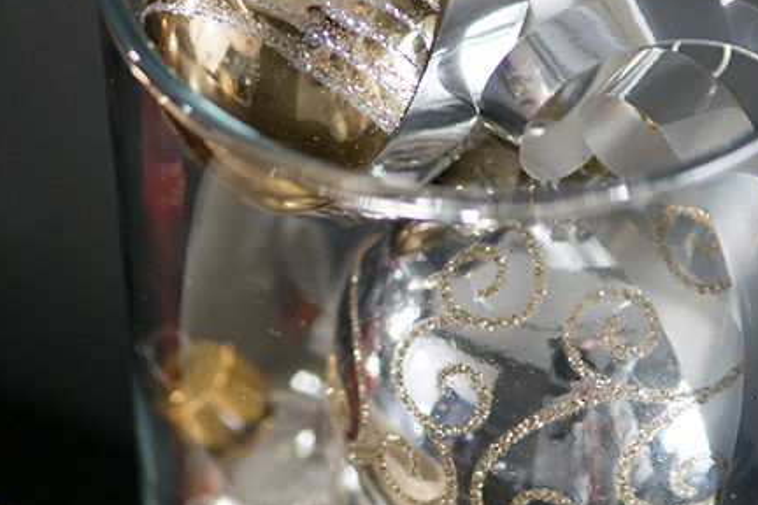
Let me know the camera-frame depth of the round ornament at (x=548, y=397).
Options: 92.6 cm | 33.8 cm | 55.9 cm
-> 33.8 cm
